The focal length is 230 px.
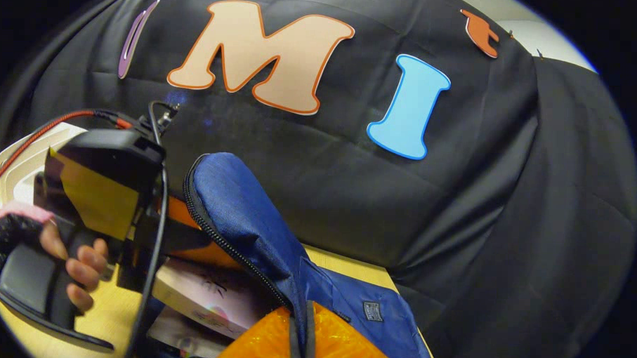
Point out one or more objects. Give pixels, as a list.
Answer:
- pale book cover (207, 295)

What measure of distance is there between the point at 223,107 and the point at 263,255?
0.47 metres

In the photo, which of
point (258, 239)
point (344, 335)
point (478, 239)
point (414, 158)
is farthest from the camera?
point (478, 239)

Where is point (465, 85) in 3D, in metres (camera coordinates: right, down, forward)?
(0.419, -0.321, 0.489)

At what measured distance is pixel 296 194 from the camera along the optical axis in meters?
0.54

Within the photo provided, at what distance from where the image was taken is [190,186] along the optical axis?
0.379ft

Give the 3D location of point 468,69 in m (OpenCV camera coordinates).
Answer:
(0.442, -0.393, 0.479)

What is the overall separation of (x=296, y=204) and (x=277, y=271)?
17.03 inches

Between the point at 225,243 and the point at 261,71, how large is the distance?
47.5cm

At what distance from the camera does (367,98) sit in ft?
1.59

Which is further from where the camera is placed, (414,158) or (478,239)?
(478,239)

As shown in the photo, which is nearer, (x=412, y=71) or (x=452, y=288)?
(x=412, y=71)

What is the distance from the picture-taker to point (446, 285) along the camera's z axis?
65.8cm

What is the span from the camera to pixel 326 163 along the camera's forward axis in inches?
20.57

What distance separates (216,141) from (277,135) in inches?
5.85

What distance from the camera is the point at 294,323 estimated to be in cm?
9.4

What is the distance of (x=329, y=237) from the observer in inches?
22.66

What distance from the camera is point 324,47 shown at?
1.428 ft
